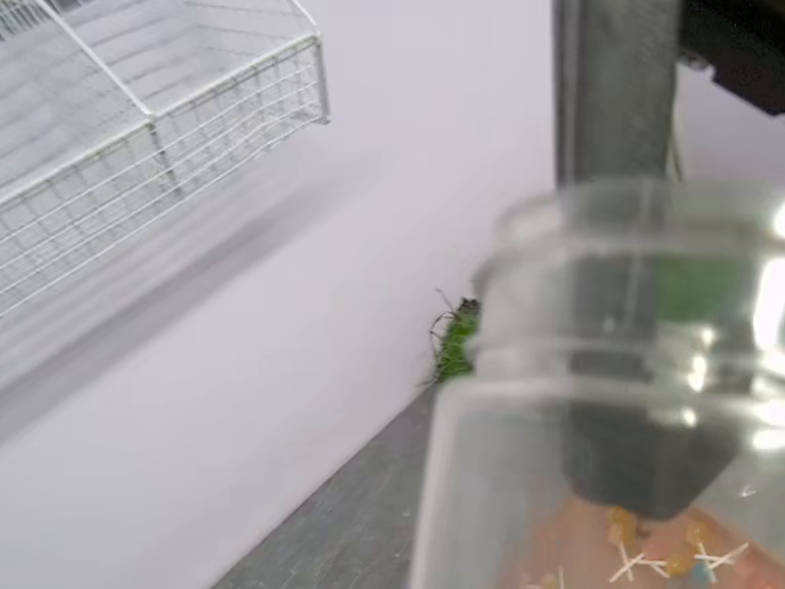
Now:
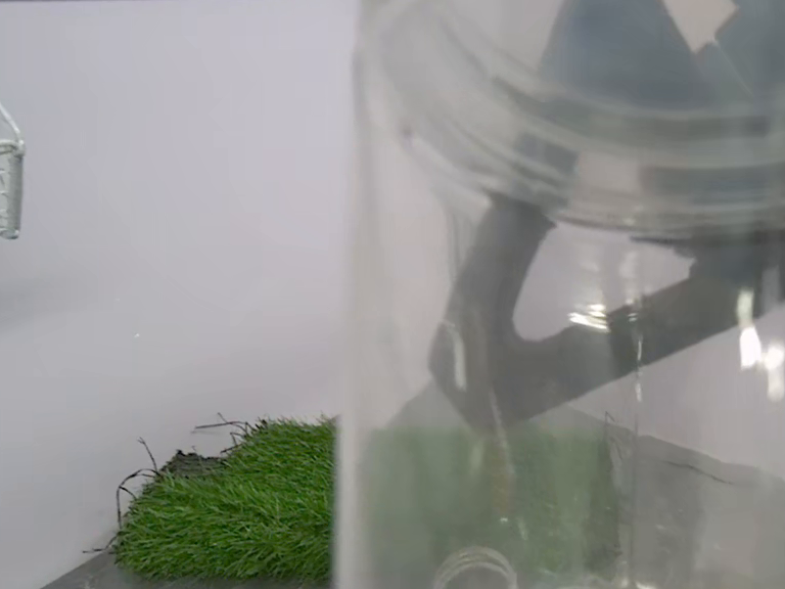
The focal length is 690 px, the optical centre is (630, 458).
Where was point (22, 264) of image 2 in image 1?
[332, 154]
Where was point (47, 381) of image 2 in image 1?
[365, 251]
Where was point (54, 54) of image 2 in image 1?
out of view
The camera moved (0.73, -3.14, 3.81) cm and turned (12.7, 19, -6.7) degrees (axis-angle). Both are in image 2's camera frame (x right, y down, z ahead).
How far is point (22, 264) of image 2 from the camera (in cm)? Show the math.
Match in image 1: (332, 154)
Lens distortion: small, but non-square pixels can throw off triangulation
Estimated depth ≈ 47.8 cm
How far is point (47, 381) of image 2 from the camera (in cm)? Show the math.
Match in image 1: (365, 251)
Lens distortion: small, but non-square pixels can throw off triangulation
Estimated depth ≈ 50.7 cm
